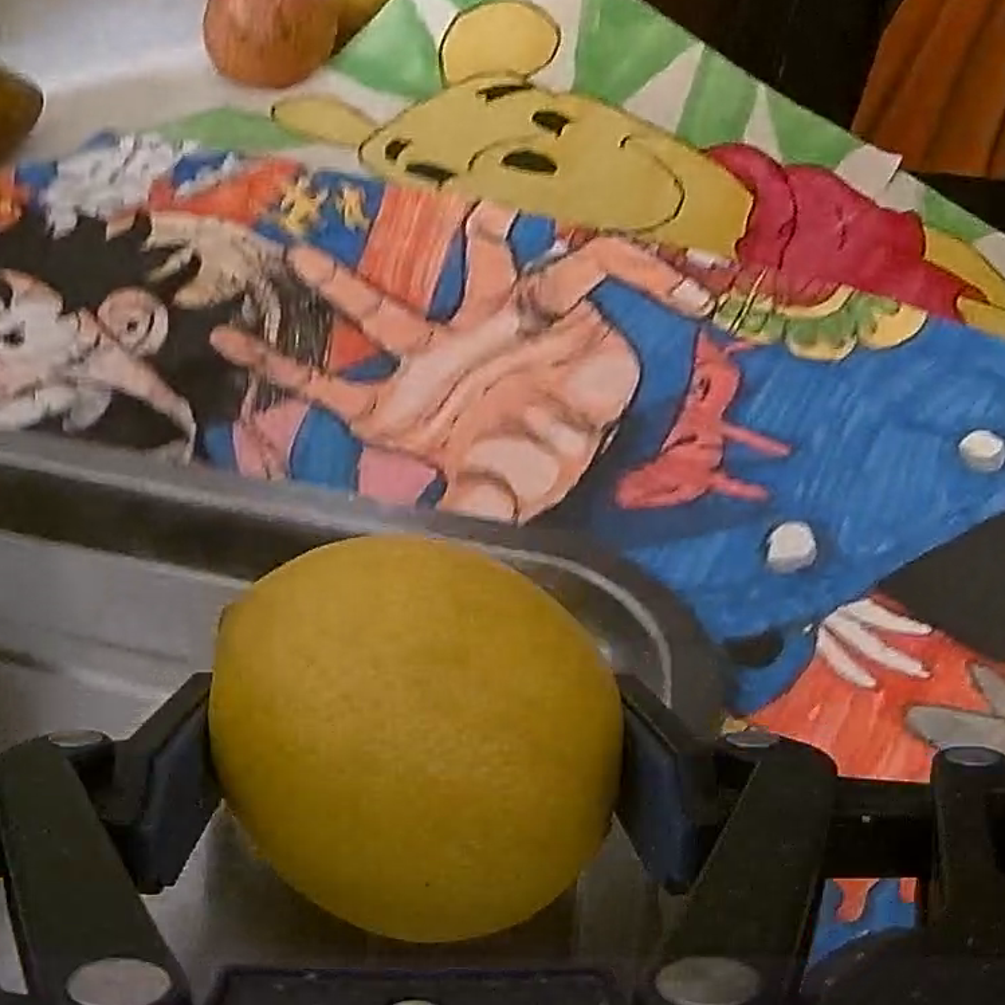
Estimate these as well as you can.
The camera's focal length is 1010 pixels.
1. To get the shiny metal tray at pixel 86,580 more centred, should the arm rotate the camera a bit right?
No.
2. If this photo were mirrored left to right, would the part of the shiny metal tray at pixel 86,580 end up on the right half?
Yes.
